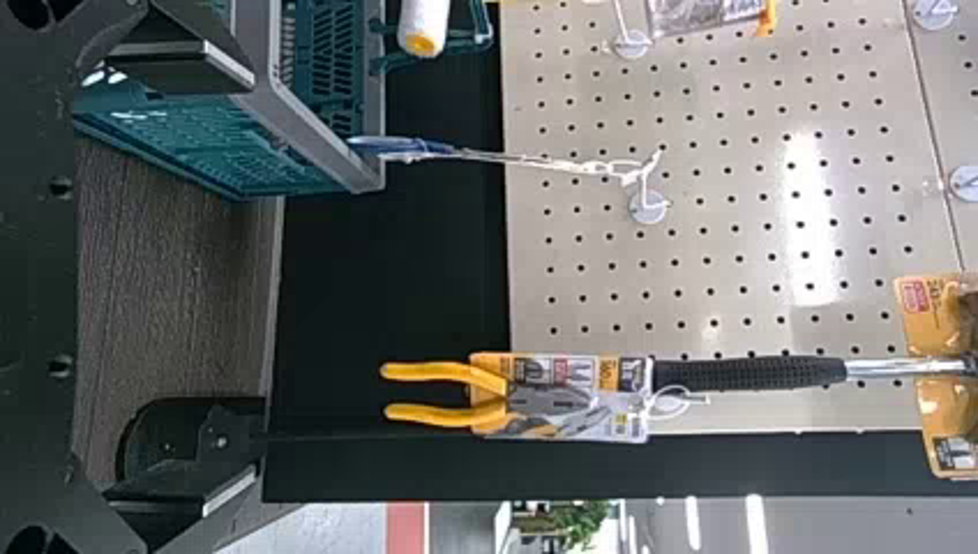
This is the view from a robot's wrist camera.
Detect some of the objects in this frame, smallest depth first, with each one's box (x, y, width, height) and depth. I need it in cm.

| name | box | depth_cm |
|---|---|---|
| teal plastic basket | [74, 0, 293, 201] | 38.1 |
| white pegboard | [503, 0, 457, 432] | 46.8 |
| white pegboard hook | [620, 150, 51, 74] | 47.5 |
| white pegboard hook | [611, 0, 42, 60] | 51.1 |

